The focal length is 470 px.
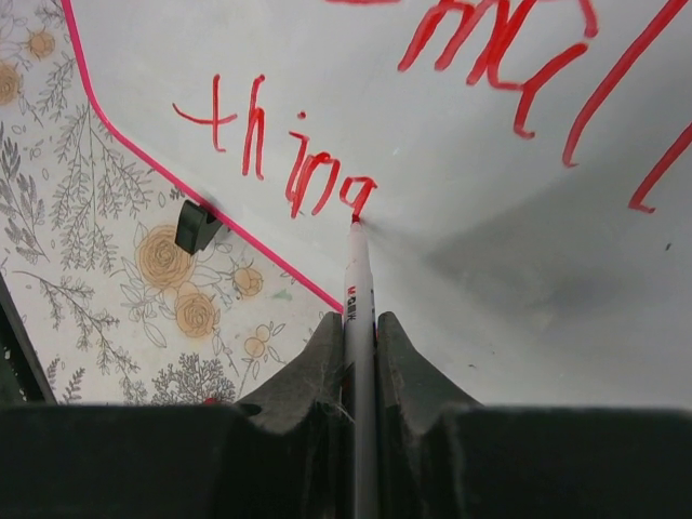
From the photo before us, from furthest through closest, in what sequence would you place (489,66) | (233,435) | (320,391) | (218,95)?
(218,95)
(489,66)
(320,391)
(233,435)

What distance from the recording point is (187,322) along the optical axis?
28.8 cm

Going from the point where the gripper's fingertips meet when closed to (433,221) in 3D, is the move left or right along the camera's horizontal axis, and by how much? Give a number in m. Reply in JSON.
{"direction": "right", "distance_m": 0.026}

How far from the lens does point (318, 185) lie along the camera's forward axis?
0.631 ft

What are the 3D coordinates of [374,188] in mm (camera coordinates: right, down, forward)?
(11, -26, 174)

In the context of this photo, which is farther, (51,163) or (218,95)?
(51,163)

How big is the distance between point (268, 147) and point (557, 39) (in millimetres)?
121

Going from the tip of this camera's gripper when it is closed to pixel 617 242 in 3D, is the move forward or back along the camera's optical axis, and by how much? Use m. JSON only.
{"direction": "back", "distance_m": 0.021}

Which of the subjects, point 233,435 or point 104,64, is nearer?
point 233,435

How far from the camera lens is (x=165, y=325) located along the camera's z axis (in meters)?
0.29

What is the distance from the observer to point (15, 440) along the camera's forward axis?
0.03 metres

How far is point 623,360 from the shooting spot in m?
0.15

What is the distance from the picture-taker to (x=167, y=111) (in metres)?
0.23

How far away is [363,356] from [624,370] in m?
0.10

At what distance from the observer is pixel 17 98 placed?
325mm

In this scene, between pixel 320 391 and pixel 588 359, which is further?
pixel 588 359

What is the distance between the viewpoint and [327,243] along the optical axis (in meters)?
0.21

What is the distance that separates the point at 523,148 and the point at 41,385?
32.8cm

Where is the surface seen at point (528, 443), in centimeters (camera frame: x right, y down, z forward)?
(1.2, 1.2, 3.1)

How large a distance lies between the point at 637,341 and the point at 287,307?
0.18m

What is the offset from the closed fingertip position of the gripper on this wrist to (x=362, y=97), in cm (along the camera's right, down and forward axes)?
(0.1, -7.3, 0.4)

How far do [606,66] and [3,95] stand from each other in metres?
0.38

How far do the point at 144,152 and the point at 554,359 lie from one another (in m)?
0.23

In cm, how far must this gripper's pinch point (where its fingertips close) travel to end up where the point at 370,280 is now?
1.4

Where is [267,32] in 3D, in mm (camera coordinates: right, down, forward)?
(-27, -78, 162)

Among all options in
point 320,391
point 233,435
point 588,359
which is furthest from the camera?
point 588,359

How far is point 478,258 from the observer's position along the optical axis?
0.16 metres
